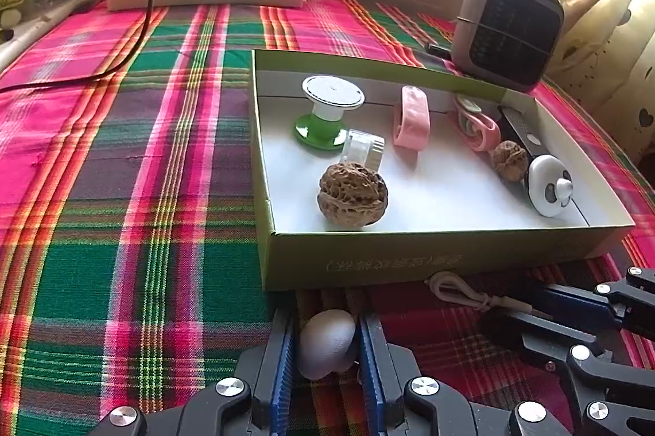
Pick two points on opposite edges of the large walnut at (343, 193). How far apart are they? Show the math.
Real span ≈ 2.8 cm
Edges: (319, 190), (387, 199)
Span in the image = √((387 − 319)² + (199 − 190)²) = 69 px
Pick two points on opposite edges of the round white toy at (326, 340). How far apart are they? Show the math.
Real span ≈ 2.1 cm
Edges: (326, 310), (326, 375)
Span in the image = 375 − 310 = 65 px
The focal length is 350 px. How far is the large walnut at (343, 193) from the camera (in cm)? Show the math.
Distance = focal length × real span ÷ span in the image = 350 × 2.8 ÷ 69 = 14.2 cm
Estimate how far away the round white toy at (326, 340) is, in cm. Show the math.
Distance = focal length × real span ÷ span in the image = 350 × 2.1 ÷ 65 = 11.3 cm
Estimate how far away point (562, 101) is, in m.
0.408
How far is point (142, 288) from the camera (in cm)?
12.4
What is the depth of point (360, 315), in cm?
11.3
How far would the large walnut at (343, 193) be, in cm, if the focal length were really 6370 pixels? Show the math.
Distance = focal length × real span ÷ span in the image = 6370 × 2.8 ÷ 69 = 258.5 cm
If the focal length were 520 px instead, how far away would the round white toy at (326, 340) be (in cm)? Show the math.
Distance = focal length × real span ÷ span in the image = 520 × 2.1 ÷ 65 = 16.8 cm
